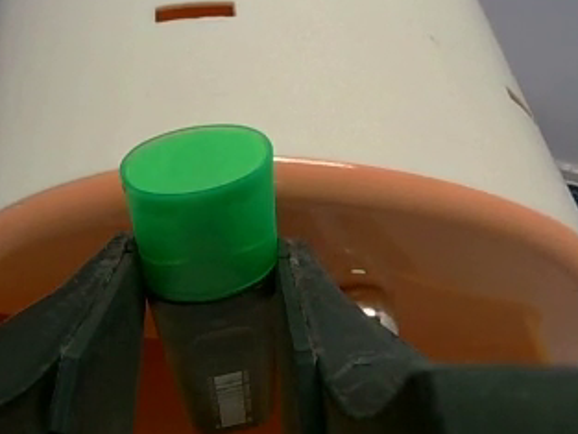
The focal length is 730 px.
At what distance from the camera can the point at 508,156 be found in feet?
0.690

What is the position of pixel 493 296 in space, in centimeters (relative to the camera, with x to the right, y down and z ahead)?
(6.0, 2.3, 21.9)

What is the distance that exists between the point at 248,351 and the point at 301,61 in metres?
0.084

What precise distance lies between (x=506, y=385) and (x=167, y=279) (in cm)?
10.2

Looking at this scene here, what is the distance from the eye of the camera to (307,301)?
10.7 centimetres

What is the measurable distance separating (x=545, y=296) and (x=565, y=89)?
473mm

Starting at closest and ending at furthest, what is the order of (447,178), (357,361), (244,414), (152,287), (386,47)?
(357,361), (152,287), (244,414), (447,178), (386,47)

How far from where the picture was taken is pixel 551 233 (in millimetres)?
204

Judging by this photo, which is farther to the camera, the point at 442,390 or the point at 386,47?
the point at 386,47

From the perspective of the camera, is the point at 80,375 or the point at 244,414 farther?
the point at 244,414

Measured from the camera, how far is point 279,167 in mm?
170

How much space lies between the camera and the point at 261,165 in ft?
0.413

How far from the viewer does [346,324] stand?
98 millimetres

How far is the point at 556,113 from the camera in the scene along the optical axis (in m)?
0.668

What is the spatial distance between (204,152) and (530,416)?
0.103 m

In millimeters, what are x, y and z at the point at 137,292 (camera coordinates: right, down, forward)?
(-29, 14, 138)

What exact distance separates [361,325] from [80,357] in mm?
37

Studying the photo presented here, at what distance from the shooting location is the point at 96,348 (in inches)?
3.99

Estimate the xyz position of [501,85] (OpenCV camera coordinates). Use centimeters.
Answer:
(6.9, -4.3, 23.9)

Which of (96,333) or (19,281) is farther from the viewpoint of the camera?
(19,281)

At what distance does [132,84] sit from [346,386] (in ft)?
0.433

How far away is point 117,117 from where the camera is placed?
0.589 feet

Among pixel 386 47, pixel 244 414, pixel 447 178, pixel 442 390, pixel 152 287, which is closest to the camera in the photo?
pixel 442 390
